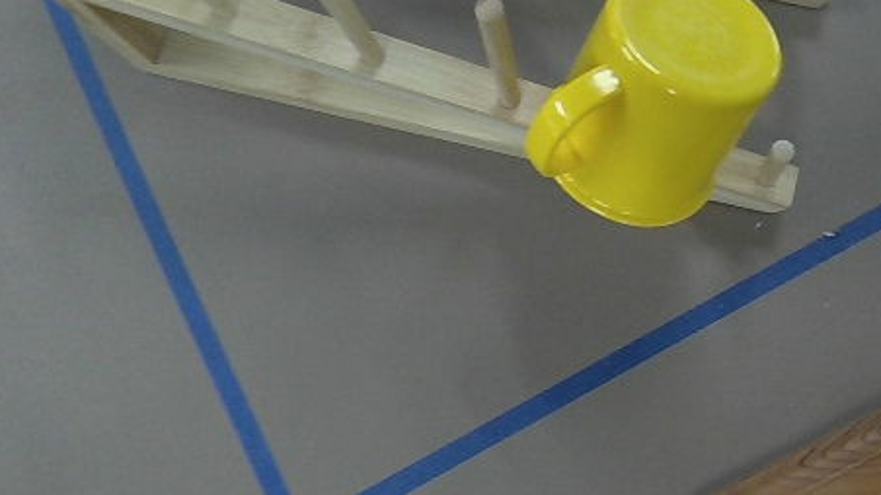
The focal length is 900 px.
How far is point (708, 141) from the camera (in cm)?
31.3
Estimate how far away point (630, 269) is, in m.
0.402
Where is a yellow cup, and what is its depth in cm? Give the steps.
Pixel: (679, 63)
Opposite edges: (584, 51), (736, 142)
Span in pixels = √((736 − 584)² + (142 − 51)²) = 177 px
True span ≈ 6.3 cm
Depth = focal length × true span ÷ span in pixels = 900 × 6.3 ÷ 177 = 32.0 cm
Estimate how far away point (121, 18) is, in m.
0.380
